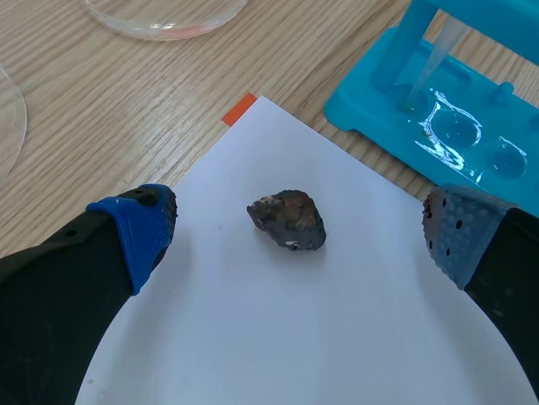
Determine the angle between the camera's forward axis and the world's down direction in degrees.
22 degrees
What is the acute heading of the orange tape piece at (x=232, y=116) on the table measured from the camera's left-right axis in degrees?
54 degrees
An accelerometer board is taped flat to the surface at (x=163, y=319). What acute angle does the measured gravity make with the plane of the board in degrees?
90 degrees
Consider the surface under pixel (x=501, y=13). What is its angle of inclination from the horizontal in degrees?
85 degrees
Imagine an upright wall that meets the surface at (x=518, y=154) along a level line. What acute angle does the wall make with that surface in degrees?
88 degrees
